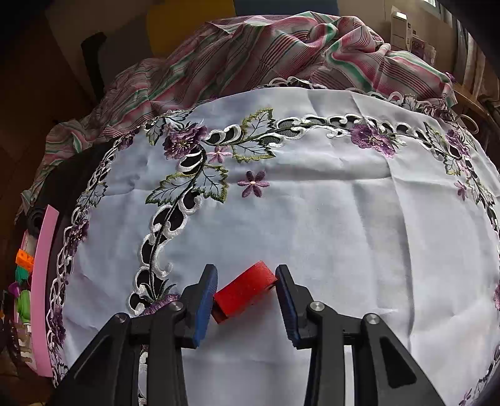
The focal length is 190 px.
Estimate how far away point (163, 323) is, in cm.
6.4
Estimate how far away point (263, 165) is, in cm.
18.1
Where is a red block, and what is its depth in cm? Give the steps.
Position in the image: (245, 290)
Endpoints: (232, 280), (250, 304)
Span in pixels = sqrt((250 - 232)^2 + (304 - 280)^2) = 30 px
Real span ≈ 1.8 cm
Depth = focal length * real span / span in pixels = 190 * 1.8 / 30 = 11.4 cm
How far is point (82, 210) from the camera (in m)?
0.217
